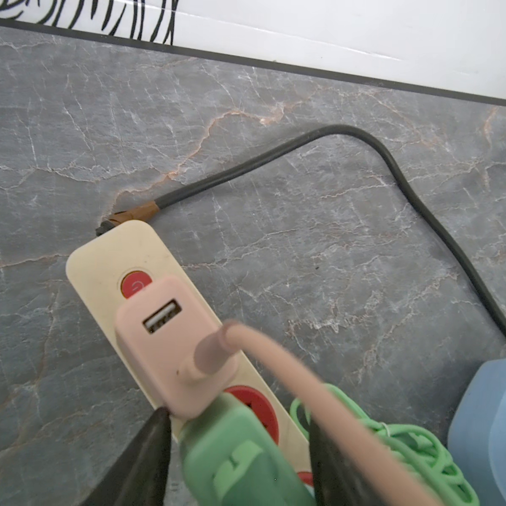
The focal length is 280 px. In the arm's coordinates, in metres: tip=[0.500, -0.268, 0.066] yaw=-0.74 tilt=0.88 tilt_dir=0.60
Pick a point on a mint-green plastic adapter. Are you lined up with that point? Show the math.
Mint-green plastic adapter: pixel (233, 464)
Spot straight below the gripper: (240, 416)
Error right in the picture ≈ -0.004 m
Error up in the picture ≈ -0.010 m
Picture right, in the arm's axes = (cos(yaw), sin(yaw)) = (cos(-0.74), sin(-0.74)) = (0.738, -0.674)
Picture up, in the arm's axes = (-sin(yaw), cos(yaw)) = (0.674, 0.738)
Move = error right × picture right + error up × picture up = -0.004 × (0.738, -0.674) + (-0.010) × (0.674, 0.738) = (-0.010, -0.005) m
Target = tip + move = (0.500, -0.268) + (-0.010, -0.005) = (0.490, -0.273) m
Distance to move = √((-0.010)² + (-0.005)²) = 0.011 m
Lined up (within 0.02 m)? 0.011 < 0.02, so yes
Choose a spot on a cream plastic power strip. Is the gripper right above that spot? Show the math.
Cream plastic power strip: pixel (119, 254)
Spot straight below the gripper: (240, 416)
Error right in the picture ≈ -0.051 m
Error up in the picture ≈ 0.063 m
Picture right, in the arm's axes = (cos(yaw), sin(yaw)) = (cos(-0.74), sin(-0.74)) = (0.738, -0.674)
Picture up, in the arm's axes = (-sin(yaw), cos(yaw)) = (0.674, 0.738)
Move = error right × picture right + error up × picture up = -0.051 × (0.738, -0.674) + 0.063 × (0.674, 0.738) = (0.005, 0.081) m
Target = tip + move = (0.500, -0.268) + (0.005, 0.081) = (0.505, -0.187) m
Distance to move = √(0.005² + 0.081²) = 0.081 m
Lined up (within 0.02 m)? 0.081 ≥ 0.02, so no
